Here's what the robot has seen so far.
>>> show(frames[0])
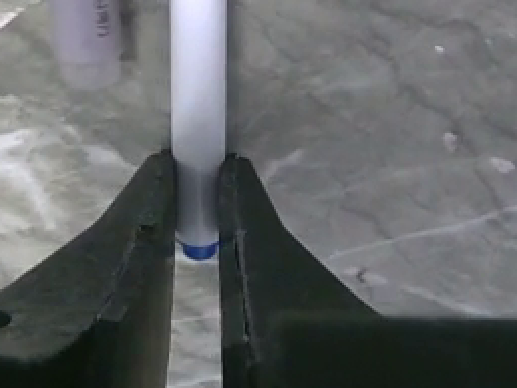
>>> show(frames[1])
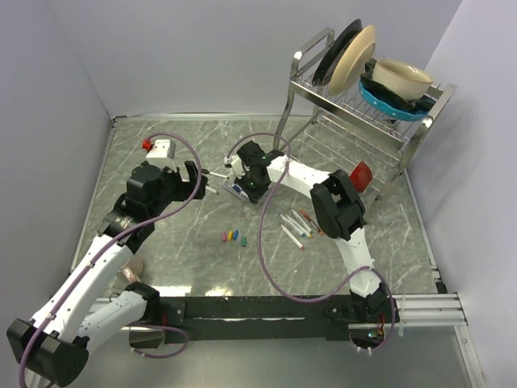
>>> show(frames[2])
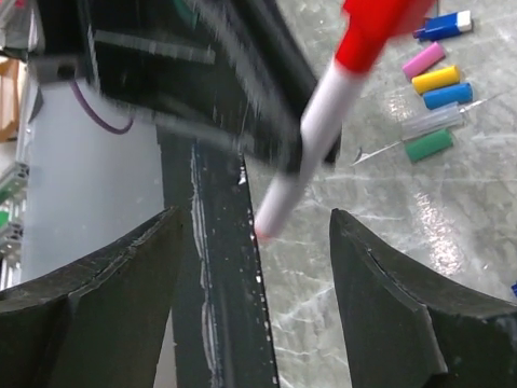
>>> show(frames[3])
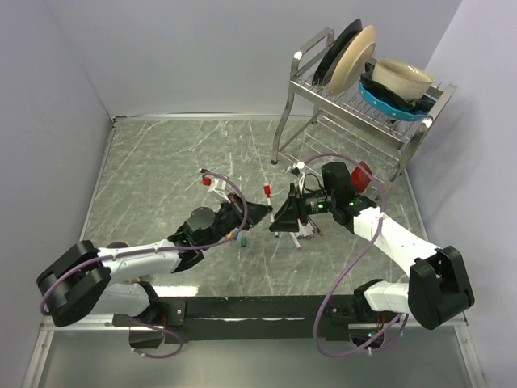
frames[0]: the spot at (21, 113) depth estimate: 0.15 metres
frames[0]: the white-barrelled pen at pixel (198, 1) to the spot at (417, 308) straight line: 0.08 metres
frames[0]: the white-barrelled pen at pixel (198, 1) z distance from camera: 0.12 metres
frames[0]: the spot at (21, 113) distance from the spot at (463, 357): 0.12 metres
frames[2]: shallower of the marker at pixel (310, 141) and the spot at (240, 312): The marker at pixel (310, 141)
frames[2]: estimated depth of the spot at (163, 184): 0.49 metres
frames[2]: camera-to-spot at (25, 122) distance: 0.87 metres
